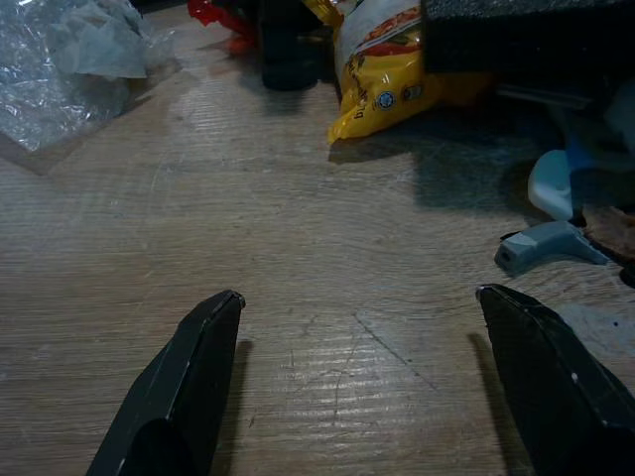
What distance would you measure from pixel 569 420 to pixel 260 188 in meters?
0.13

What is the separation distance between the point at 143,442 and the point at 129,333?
7.2cm

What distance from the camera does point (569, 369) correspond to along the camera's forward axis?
0.07 meters

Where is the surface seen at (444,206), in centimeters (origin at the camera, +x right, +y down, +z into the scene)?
(4.6, -1.3, 15.3)

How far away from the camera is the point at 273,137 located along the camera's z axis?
0.19m

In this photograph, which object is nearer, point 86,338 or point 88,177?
point 86,338

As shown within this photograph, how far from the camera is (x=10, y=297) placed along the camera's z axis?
0.14 m

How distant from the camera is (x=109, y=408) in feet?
0.37

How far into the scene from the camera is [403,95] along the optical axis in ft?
0.55

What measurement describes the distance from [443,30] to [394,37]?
5.6cm

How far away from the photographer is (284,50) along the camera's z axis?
0.693ft

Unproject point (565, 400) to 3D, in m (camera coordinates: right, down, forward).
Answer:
(0.043, 0.028, 0.071)

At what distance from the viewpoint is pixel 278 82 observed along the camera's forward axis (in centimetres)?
21.7

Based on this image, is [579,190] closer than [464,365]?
No

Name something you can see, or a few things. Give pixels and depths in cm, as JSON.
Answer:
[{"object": "yellow snack wrapper", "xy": [397, 74], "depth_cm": 16.5}]

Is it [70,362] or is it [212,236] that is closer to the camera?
[70,362]

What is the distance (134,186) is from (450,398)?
147mm

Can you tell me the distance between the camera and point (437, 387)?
11.2cm
